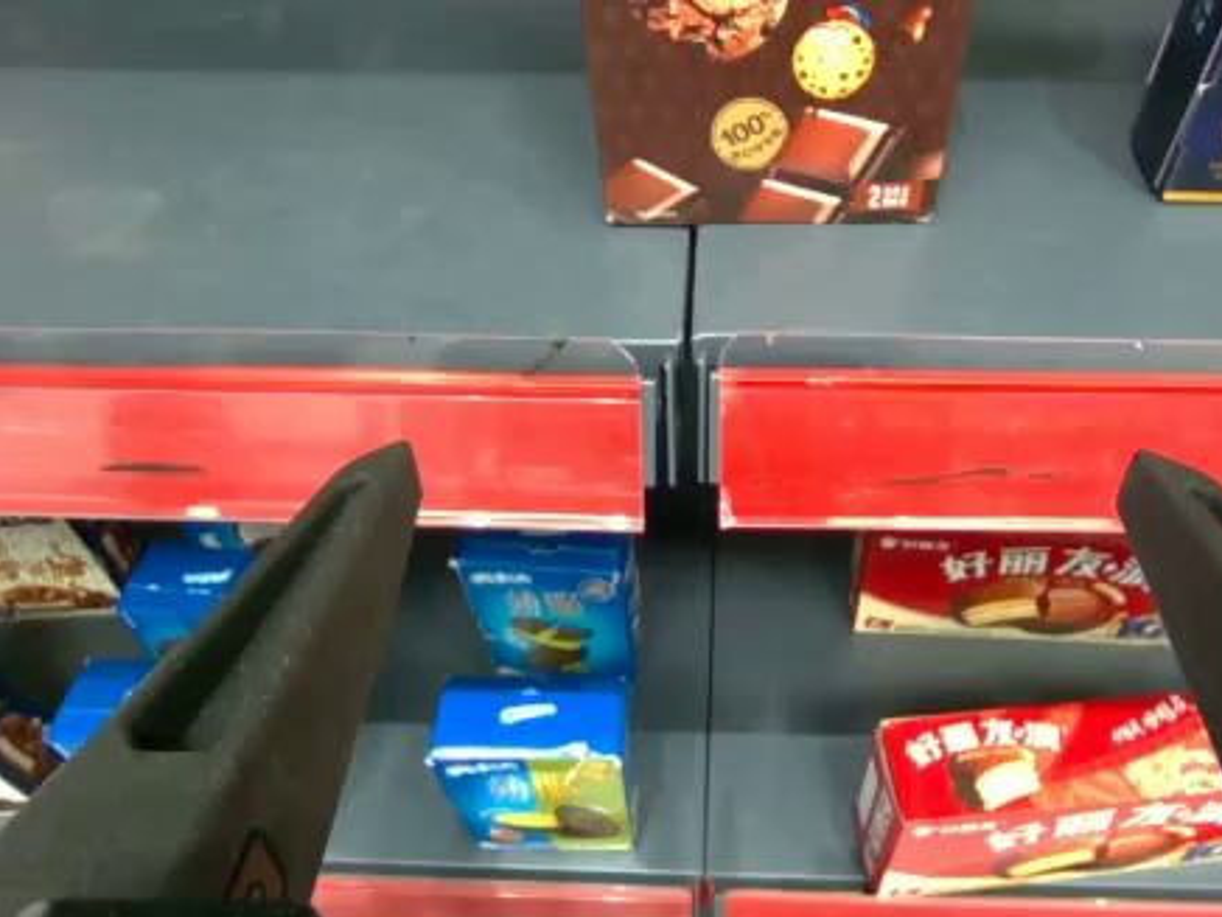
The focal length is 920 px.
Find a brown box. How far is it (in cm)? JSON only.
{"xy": [774, 99], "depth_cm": 22.8}
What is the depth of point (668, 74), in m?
0.22
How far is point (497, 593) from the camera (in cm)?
49.8
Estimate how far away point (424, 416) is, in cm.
22.7
